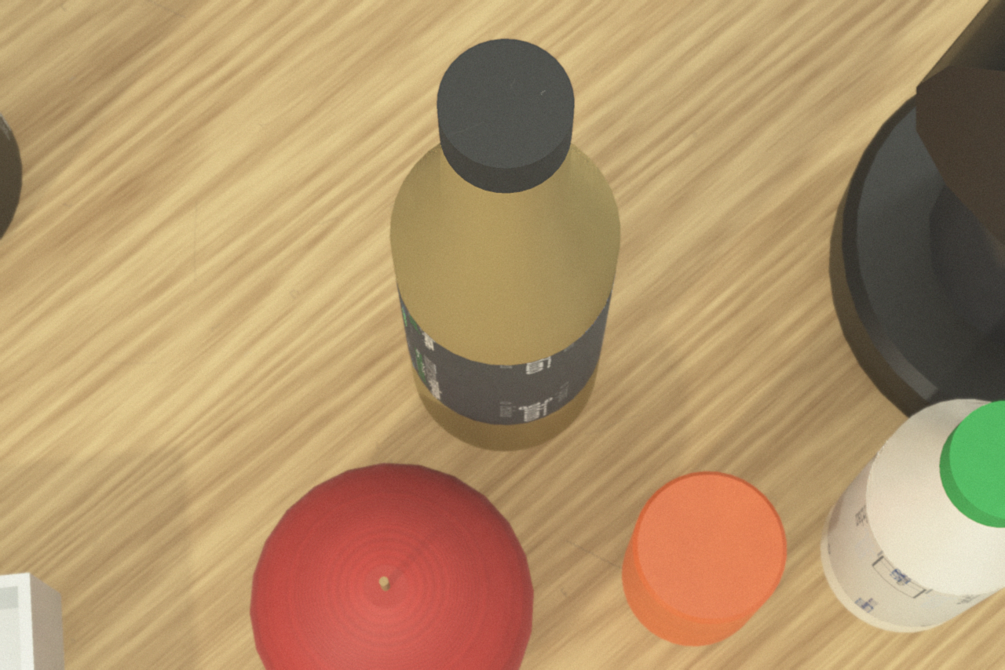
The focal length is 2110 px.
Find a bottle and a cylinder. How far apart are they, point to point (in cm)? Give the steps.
Bottle: pixel (505, 253), depth ≈ 50.8 cm
Cylinder: pixel (703, 558), depth ≈ 60.4 cm
Gap across the image ≈ 10.1 cm
Depth gap = 60.4 − 50.8 = 9.6 cm
Distance = √(gap across the image² + depth gap²) = √(10.1² + 9.6²) = 13.9 cm
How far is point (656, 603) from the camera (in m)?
0.605
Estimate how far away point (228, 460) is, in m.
0.673
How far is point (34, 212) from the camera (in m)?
0.694
